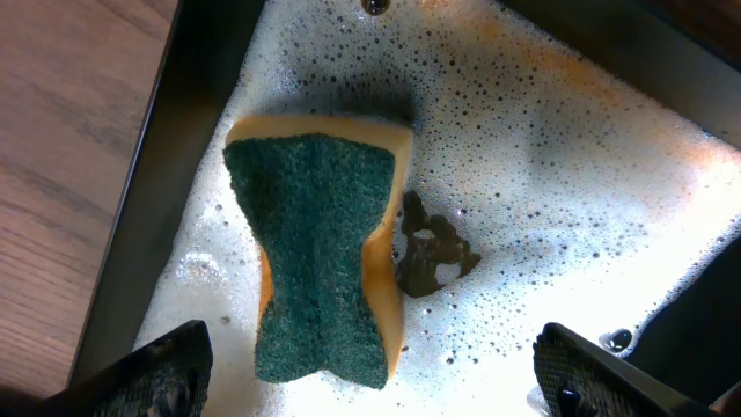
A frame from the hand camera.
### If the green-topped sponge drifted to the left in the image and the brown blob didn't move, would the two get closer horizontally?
no

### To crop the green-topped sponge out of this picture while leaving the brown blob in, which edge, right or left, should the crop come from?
left

